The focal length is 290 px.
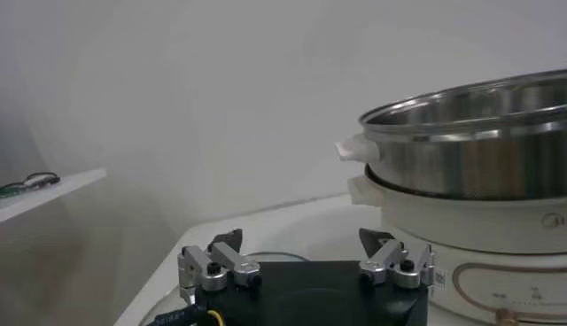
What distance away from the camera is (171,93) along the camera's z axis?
67.5 centimetres

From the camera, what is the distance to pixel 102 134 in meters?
0.698

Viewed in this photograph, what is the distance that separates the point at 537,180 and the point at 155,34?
0.711m

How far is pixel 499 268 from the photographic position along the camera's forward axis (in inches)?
10.24

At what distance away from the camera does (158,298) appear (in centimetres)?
48.0

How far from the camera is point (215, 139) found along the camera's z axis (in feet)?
2.304

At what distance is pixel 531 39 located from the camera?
0.647 meters

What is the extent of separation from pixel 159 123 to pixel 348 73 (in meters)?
0.461

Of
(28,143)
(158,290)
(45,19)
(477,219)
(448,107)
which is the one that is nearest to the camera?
(477,219)

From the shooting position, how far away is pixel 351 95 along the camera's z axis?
0.677 meters

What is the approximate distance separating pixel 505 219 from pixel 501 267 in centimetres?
4.9

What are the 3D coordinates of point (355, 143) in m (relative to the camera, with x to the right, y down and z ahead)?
(0.084, -0.026, 0.352)

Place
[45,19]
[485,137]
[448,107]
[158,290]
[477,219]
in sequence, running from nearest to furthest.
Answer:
[485,137], [477,219], [448,107], [158,290], [45,19]

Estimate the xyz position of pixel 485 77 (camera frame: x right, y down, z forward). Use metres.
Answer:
(0.462, -0.204, 0.667)

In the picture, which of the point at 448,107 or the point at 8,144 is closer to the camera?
the point at 448,107

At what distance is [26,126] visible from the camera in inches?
27.28

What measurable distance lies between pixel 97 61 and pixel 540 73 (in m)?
0.836

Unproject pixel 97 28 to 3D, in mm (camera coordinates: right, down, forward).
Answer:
(-421, -304, 640)

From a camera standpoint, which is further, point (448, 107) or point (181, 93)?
point (181, 93)

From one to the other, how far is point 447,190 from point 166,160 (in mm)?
631

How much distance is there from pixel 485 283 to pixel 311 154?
480mm

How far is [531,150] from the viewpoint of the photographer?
0.225 meters

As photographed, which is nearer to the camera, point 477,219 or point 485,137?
point 485,137
